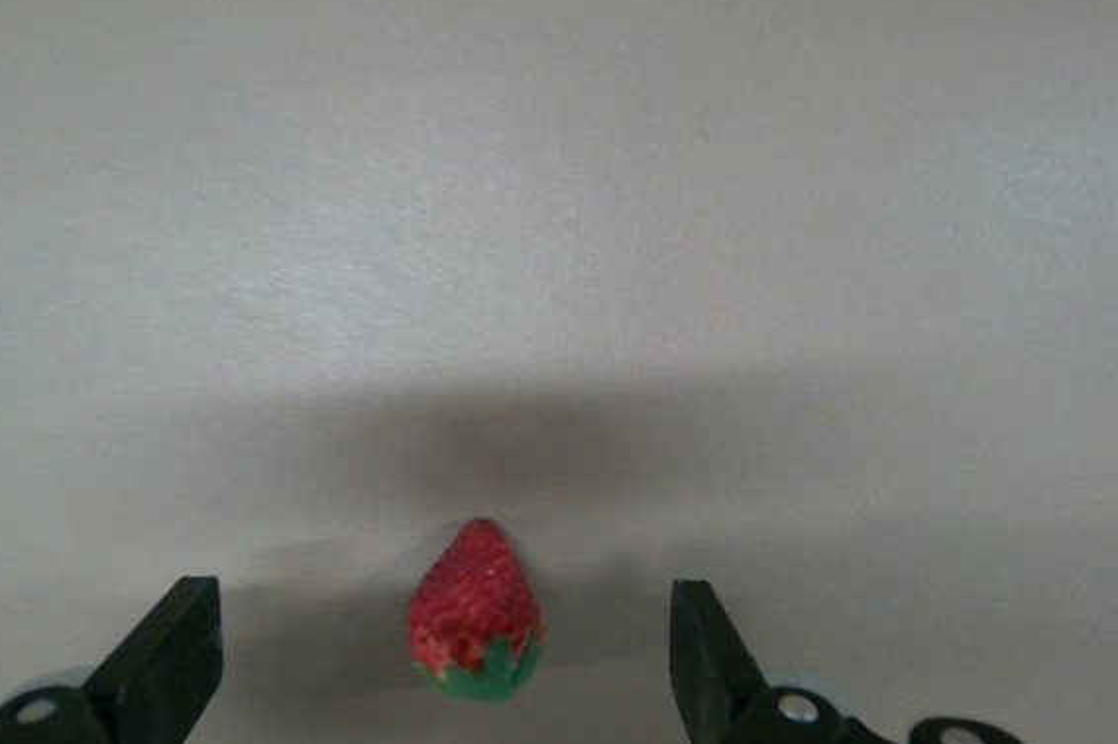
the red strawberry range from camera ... 16.0 cm
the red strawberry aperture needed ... 3.0 cm
